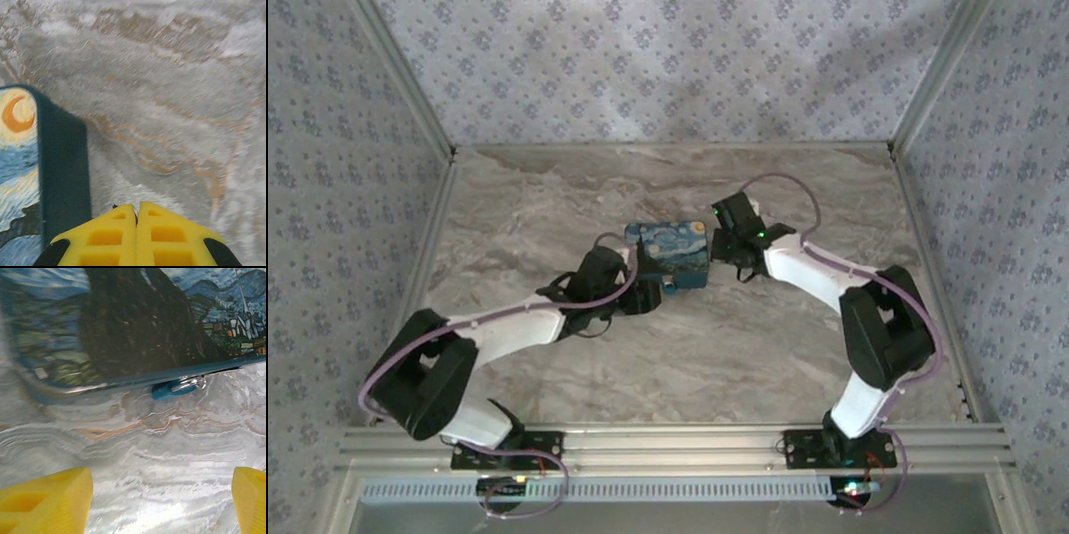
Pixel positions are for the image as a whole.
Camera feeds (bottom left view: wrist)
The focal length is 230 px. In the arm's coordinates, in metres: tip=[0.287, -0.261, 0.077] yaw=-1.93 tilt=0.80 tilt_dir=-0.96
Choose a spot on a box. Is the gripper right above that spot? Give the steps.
Box: at (144, 316)
Going straight down, the gripper lands at: (112, 464)
Error right in the picture ~ -0.016 m, after correcting for the viewing angle (in raw pixels, the point is right of the landing spot)
Error up in the picture ~ 0.060 m
Picture right, in the arm's axes = (cos(yaw), sin(yaw)) = (cos(-1.93), sin(-1.93)) = (-0.352, -0.936)
Picture up, in the arm's axes = (-sin(yaw), cos(yaw)) = (0.936, -0.352)
Move = error right * picture right + error up * picture up = -0.016 * (-0.352, -0.936) + 0.060 * (0.936, -0.352) = (0.062, -0.006) m
New position = tip + move = (0.287, -0.261) + (0.062, -0.006) = (0.349, -0.267) m
Length of the move = sqrt(0.062**2 + (-0.006)**2) = 0.062 m
Lined up (within 0.02 m)? 0.062 >= 0.02, so no
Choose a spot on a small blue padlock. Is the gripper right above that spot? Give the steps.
Small blue padlock: at (173, 388)
Going straight down, the gripper lands at: (112, 464)
Error right in the picture ~ 0.031 m
Error up in the picture ~ 0.048 m
Picture right, in the arm's axes = (cos(yaw), sin(yaw)) = (cos(-1.93), sin(-1.93)) = (-0.352, -0.936)
Picture up, in the arm's axes = (-sin(yaw), cos(yaw)) = (0.936, -0.352)
Move = error right * picture right + error up * picture up = 0.031 * (-0.352, -0.936) + 0.048 * (0.936, -0.352) = (0.034, -0.046) m
New position = tip + move = (0.287, -0.261) + (0.034, -0.046) = (0.321, -0.307) m
Length of the move = sqrt(0.034**2 + (-0.046)**2) = 0.057 m
Lined up (within 0.02 m)? 0.057 >= 0.02, so no
